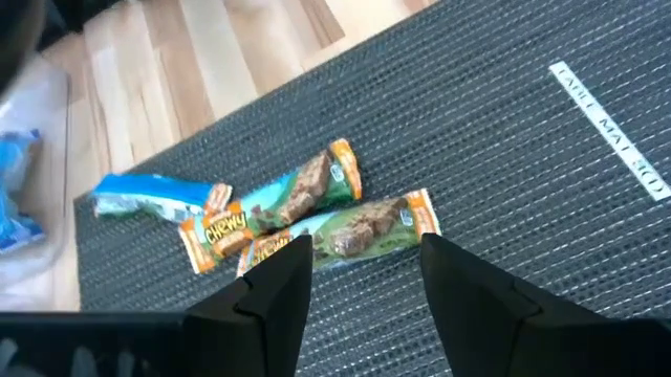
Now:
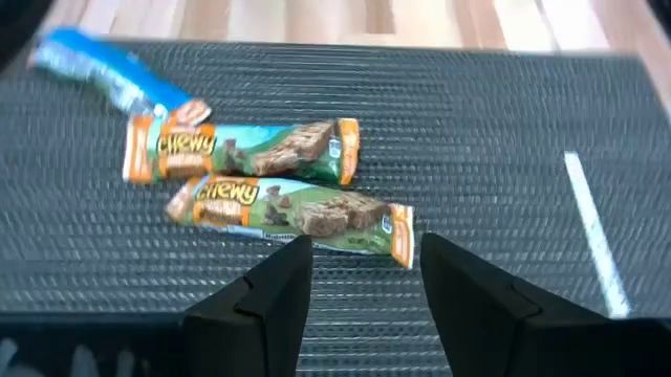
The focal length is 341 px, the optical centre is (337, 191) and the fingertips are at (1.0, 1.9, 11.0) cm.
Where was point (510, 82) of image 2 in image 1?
[469, 23]
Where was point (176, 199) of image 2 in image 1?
[239, 271]
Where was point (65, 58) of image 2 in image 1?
[115, 202]
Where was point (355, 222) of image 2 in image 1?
[379, 229]
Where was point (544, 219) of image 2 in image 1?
[553, 142]
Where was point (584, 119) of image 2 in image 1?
[557, 22]
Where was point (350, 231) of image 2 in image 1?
[378, 239]
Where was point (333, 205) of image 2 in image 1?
[356, 223]
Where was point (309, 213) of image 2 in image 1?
[339, 239]
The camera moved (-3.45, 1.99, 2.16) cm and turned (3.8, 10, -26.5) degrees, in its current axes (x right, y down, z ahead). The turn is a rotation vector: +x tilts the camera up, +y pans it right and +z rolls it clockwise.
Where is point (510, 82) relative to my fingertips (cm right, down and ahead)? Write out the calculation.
Match in image 1: (469, 23)
Lens distortion: small
Without the rotation = (469, 23) rotated by (-3.8, -10, 26.5) degrees = (454, 115)
Shift in x = 454 − 510 = -56 px
Pixels from centre = 454 − 337 = 117 px
Depth = (focal length × move right − pixels from centre × move ahead) ÷ shift = (341 × (-3.45) − 117 × 2.16) ÷ (-56) = (-1176.45 − 252.72) ÷ (-56) = -1429.17 ÷ (-56) = 25.5 cm
Right of the camera ≈ 13.0 cm
Down from the camera ≈ -8.3 cm
From the fingertips = (right, down, depth) − fingertips = (13.0, -8.3, 25.5) − (1.0, 1.9, 11.0) = (12.0, -10.2, 14.5) cm
Is that point where the fingertips would close? no
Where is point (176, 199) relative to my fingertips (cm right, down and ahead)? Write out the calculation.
Match in image 1: (239, 271)
Lens distortion: small
Without the rotation = (239, 271) rotated by (-3.8, -10, 26.5) degrees = (136, 230)
Shift in x = 136 − 176 = -40 px
Pixels from centre = 136 − 337 = -201 px
Depth = (focal length × move right − pixels from centre × move ahead) ÷ shift = (341 × (-3.45) − (-201) × 2.16) ÷ (-40) = (-1176.45 − (-434.16)) ÷ (-40) = -742.29 ÷ (-40) = 18.6 cm
Right of the camera = (x − centre x) × depth ÷ focal length = (176 − 337) × 18.6 ÷ 341 = -8.8 cm
Down from the camera = (y − centre y) × depth ÷ focal length = (199 − 191) × 18.6 ÷ 341 = 0.4 cm
From the fingertips = (right, down, depth) − fingertips = (-8.8, 0.4, 18.6) − (1.0, 1.9, 11.0) = (-9.8, -1.5, 7.6) cm
Is that point where the fingertips would close? no
